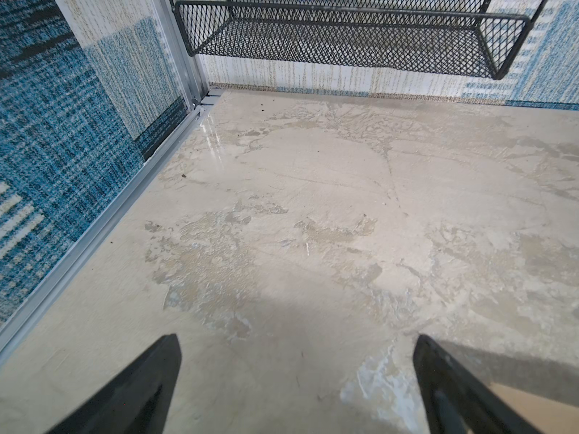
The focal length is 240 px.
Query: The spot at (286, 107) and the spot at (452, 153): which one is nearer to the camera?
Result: The spot at (452, 153).
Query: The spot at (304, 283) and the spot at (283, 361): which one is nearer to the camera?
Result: The spot at (283, 361).
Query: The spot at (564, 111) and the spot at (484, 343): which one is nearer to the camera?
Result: The spot at (484, 343).
